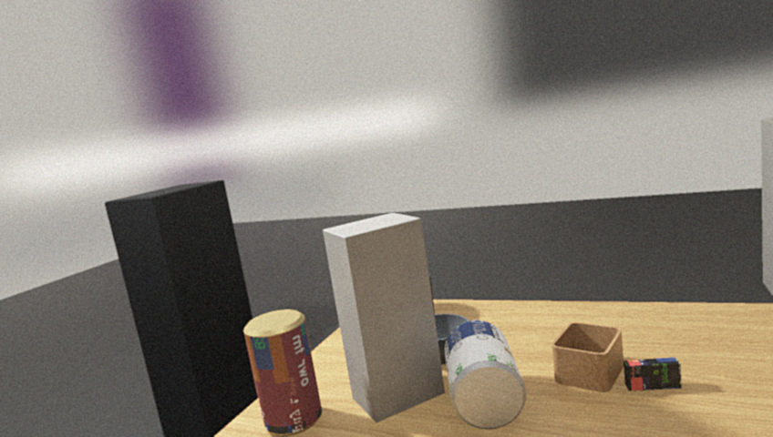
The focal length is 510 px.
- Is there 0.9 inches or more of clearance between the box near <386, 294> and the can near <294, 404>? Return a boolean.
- True
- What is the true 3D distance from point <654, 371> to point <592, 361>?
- ~2.4 inches
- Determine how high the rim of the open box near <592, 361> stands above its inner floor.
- ~1.6 inches
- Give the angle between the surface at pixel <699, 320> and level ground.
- ~0 degrees
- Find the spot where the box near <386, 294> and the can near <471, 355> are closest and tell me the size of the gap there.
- ~0.2 inches
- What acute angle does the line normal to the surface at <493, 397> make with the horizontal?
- ~0 degrees
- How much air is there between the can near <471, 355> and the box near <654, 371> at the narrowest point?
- ~4.4 inches
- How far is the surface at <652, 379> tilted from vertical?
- ~0 degrees
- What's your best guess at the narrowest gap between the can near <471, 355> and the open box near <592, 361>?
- ~1.8 inches
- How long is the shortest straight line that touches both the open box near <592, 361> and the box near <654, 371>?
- ~0.4 inches
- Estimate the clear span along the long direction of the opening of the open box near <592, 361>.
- ~2.6 inches
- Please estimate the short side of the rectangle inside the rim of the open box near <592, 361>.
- ~2.2 inches
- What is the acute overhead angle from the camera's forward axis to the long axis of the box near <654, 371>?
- ~80 degrees
